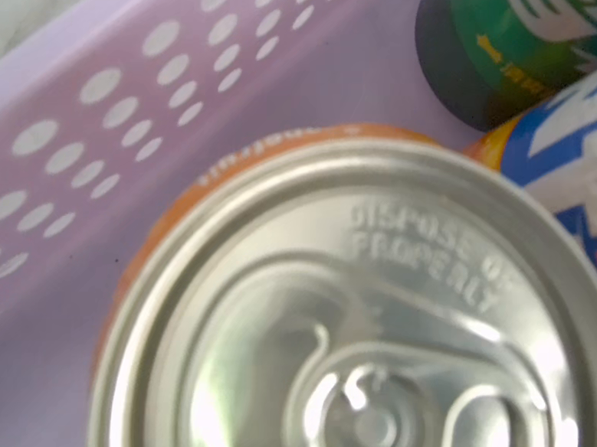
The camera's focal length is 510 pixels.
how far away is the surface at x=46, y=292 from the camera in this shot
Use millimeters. 154 millimeters
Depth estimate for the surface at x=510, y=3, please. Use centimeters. 11.1 centimeters
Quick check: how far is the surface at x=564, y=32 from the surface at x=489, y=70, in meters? 0.029 meters
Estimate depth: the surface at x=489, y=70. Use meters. 0.133 meters
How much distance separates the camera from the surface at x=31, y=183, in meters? 0.107 meters
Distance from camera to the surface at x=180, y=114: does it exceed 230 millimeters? nope
